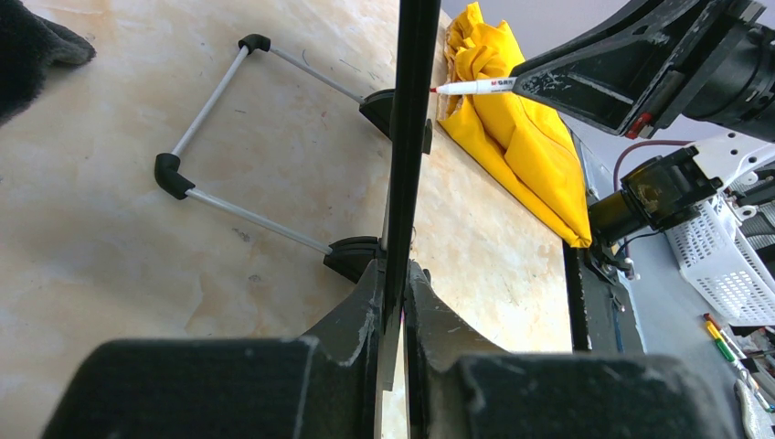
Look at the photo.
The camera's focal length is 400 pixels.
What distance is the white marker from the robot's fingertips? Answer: approximately 18.8 centimetres
